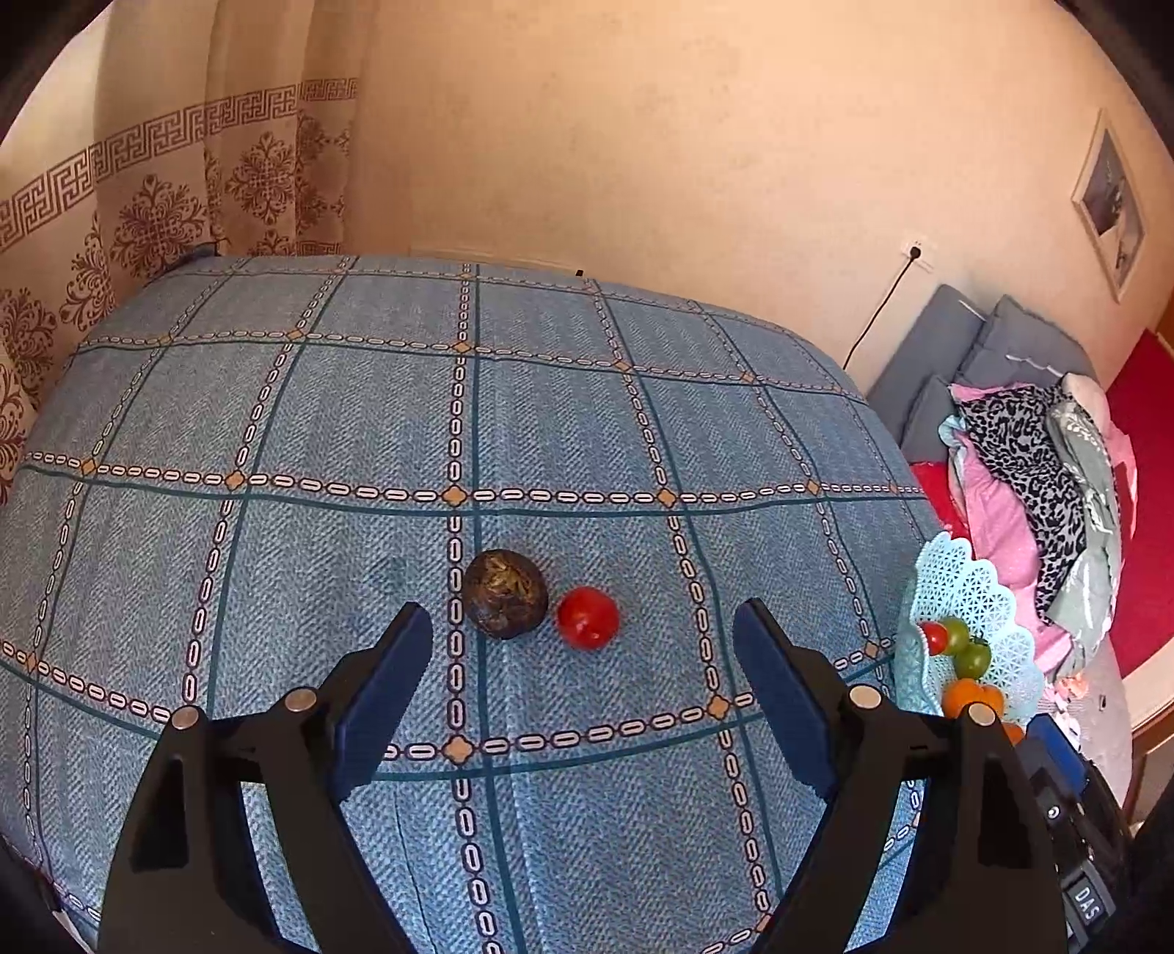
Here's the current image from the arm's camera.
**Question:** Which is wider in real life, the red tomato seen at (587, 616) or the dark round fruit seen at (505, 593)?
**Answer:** The dark round fruit

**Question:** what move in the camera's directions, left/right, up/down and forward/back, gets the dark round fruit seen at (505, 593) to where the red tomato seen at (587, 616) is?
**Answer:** Right: 35 millimeters, then down: 11 millimeters, then forward: 4 millimeters

